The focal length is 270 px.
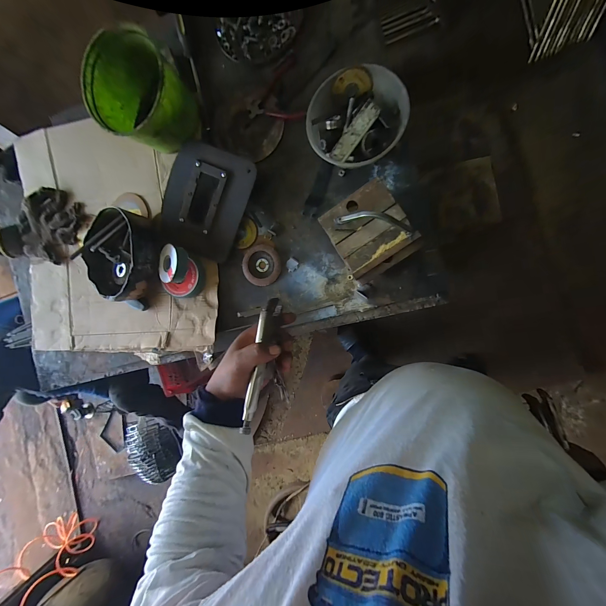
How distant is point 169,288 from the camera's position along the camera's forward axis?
23.14 inches

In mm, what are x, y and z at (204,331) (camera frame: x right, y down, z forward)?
(-212, 61, 580)

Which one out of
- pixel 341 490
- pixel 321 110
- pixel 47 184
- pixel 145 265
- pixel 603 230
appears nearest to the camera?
pixel 341 490

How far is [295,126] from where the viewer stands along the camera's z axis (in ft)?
1.81

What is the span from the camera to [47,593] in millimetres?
1215

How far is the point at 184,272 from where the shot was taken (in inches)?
21.66

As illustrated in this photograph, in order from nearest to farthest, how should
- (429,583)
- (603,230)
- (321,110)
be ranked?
(429,583)
(321,110)
(603,230)

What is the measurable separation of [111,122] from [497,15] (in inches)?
62.60

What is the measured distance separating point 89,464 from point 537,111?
2818 millimetres

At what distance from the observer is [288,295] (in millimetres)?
573

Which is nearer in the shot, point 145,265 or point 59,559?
point 145,265

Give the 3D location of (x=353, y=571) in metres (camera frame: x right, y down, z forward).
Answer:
(0.028, 0.148, 0.149)

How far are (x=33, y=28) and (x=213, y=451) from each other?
5.954ft

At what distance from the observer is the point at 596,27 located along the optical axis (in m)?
1.05

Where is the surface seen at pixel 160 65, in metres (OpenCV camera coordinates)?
(-0.235, -0.393, 0.447)

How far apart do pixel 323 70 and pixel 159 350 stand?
685mm

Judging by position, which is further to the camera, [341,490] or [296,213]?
[296,213]

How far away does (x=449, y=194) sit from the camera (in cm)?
119.8

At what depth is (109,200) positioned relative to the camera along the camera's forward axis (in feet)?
2.13

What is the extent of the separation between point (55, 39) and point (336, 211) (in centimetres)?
158.9

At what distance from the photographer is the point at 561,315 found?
1.11 m

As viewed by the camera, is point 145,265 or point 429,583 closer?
point 429,583

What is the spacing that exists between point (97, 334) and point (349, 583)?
29.35 inches
